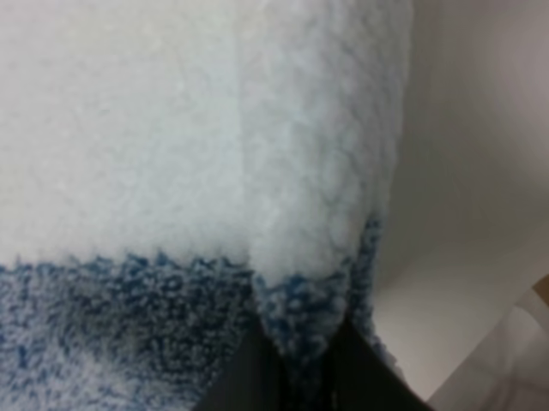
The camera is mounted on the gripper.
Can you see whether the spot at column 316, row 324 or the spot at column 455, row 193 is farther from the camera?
spot at column 455, row 193
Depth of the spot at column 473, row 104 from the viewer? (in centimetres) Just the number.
16.1
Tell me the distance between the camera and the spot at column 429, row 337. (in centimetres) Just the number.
18.7
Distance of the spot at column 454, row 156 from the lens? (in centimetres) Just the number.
16.8
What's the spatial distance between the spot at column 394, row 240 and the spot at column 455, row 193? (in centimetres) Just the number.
2.5
